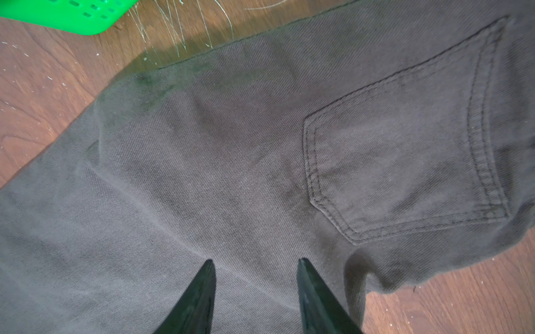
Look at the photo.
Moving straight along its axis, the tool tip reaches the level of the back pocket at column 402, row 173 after 6.8cm.
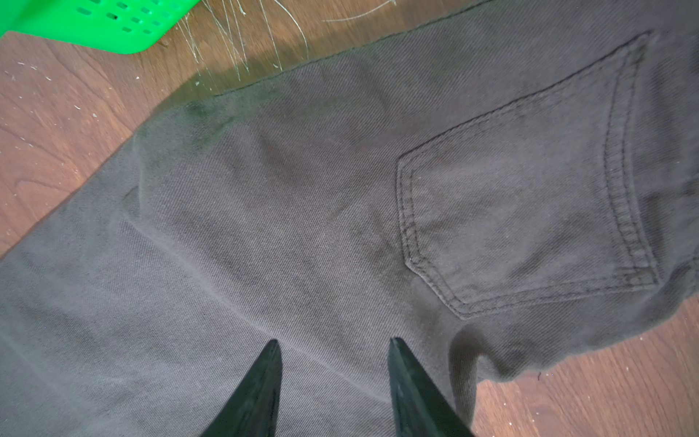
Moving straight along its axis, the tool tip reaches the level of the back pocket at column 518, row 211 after 7.4cm.
